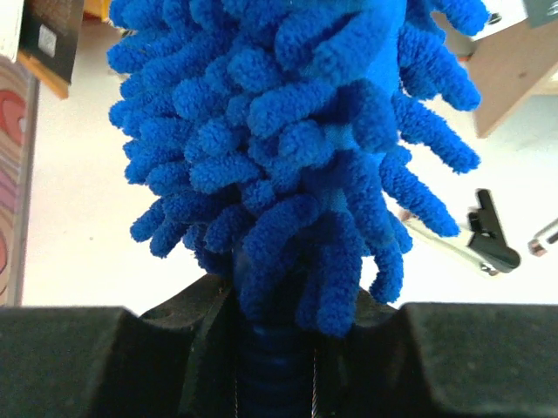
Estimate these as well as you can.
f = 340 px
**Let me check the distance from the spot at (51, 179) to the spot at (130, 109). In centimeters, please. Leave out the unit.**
56

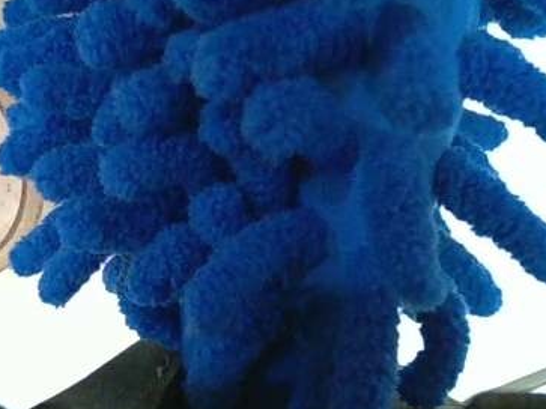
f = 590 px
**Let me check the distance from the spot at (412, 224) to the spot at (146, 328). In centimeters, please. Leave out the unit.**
5

